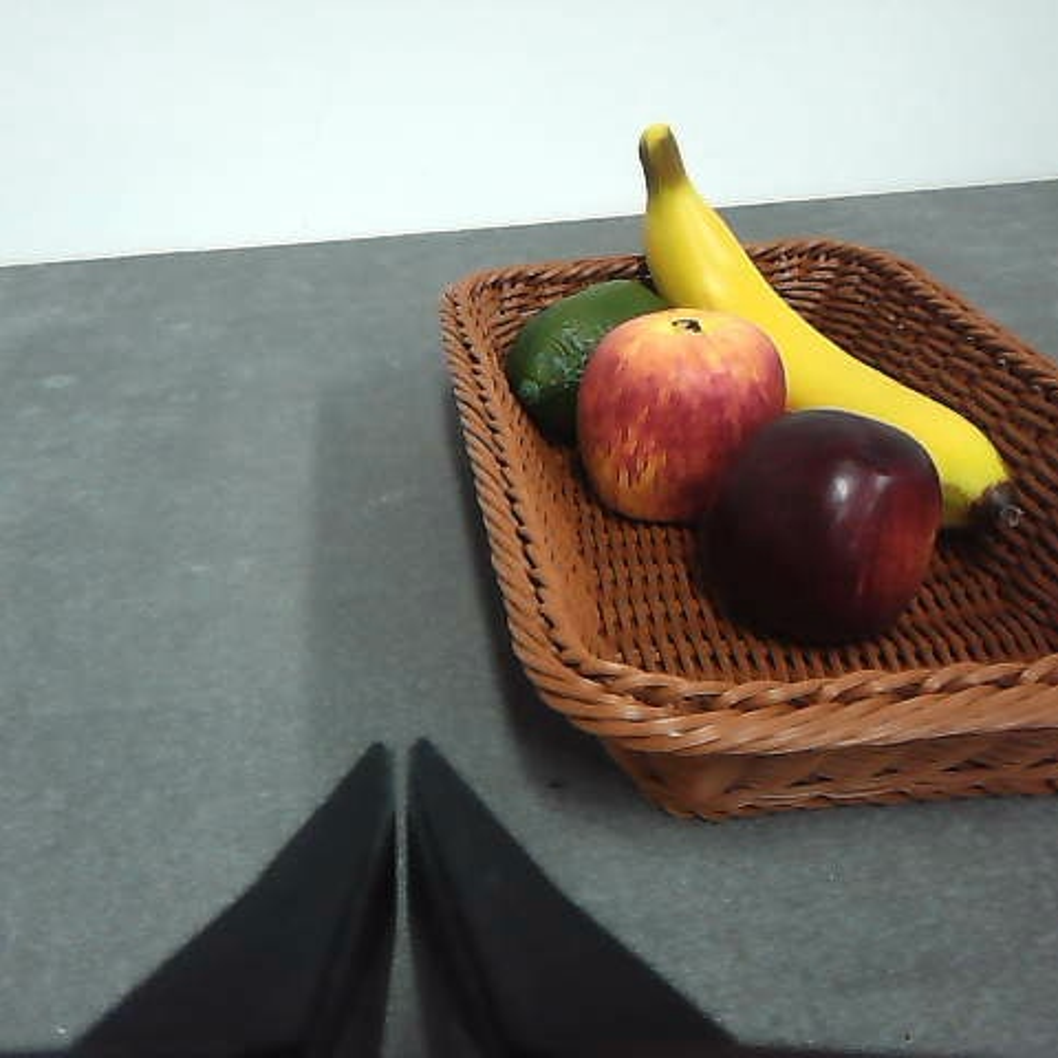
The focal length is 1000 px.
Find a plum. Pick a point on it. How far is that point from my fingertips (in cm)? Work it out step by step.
Where the fingertips would meet: pixel (410, 771), depth ≈ 12.3 cm
Plum: pixel (821, 523), depth ≈ 26.5 cm
Ahead = object depth - fingertip depth = 26.5 - 12.3 = 14.2 cm
Right of the fingertips ≈ 11.0 cm
Down from the fingertips ≈ -3.2 cm
Distance = √(ahead² + right² + down²) = √(14.2² + 11.0² + (-3.2)²) = 18.2 cm
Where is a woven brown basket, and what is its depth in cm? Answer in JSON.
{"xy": [717, 706], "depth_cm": 20.9}
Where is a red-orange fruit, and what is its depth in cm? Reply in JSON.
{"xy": [677, 411], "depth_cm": 31.8}
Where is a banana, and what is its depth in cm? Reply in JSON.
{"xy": [794, 331], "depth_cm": 37.8}
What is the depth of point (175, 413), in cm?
48.3
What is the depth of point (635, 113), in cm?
67.8
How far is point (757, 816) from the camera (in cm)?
25.9
